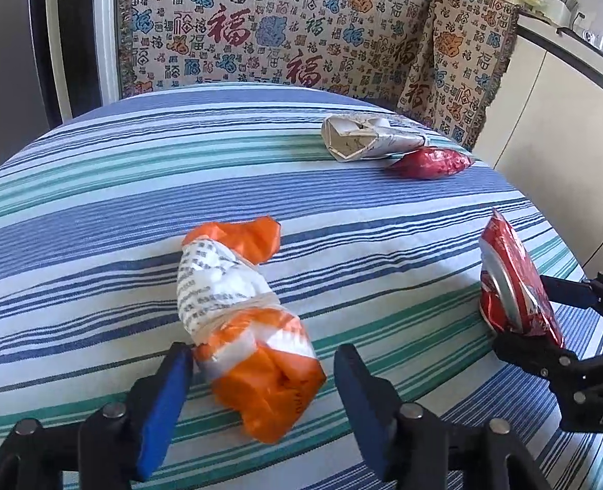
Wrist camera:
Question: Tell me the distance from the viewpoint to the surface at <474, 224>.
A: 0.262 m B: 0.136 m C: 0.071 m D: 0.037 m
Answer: A

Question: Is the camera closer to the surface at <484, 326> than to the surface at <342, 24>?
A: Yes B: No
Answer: A

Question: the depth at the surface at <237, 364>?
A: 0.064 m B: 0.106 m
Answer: B

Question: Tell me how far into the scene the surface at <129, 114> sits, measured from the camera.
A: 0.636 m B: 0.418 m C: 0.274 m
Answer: C

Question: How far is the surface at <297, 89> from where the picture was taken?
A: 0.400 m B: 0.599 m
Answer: A

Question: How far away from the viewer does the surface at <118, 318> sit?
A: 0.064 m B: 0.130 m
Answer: B

